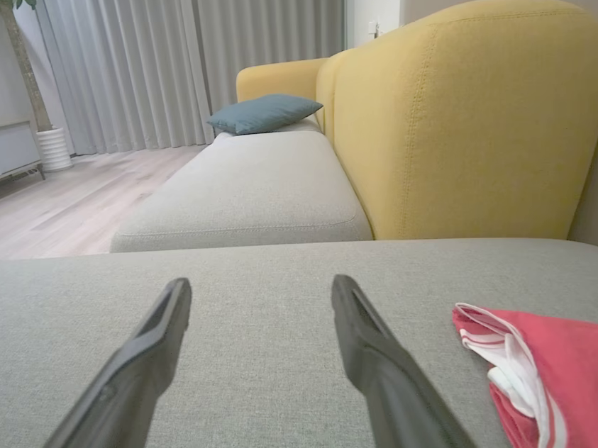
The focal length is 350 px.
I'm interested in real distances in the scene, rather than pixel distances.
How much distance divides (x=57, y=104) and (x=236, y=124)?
3.053 m

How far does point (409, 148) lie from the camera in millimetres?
597

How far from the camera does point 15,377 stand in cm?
27.2

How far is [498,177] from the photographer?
0.588 metres

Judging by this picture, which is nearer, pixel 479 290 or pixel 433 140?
pixel 479 290

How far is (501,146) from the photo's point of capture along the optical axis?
57.1 cm

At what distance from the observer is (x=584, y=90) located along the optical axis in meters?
0.550

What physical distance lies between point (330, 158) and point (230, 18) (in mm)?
2977

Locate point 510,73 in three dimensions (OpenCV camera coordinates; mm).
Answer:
(293, -209, 538)

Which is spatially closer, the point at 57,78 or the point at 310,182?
the point at 310,182

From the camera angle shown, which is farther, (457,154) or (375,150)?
(375,150)

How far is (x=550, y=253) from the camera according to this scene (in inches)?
18.56

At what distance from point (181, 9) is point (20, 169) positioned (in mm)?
2081

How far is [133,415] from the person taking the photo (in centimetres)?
6.2

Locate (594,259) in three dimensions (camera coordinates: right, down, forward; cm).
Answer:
(36.2, 4.4, 45.8)

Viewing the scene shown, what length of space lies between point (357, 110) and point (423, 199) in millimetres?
430

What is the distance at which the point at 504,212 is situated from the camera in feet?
2.001

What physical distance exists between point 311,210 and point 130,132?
3.712 m

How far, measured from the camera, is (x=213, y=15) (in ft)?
11.237

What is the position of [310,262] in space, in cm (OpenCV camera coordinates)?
(1.4, 5.0, 44.9)

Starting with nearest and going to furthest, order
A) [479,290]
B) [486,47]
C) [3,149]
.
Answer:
[479,290]
[486,47]
[3,149]

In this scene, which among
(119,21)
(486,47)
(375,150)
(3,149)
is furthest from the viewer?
(119,21)

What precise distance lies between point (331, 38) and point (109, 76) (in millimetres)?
2269
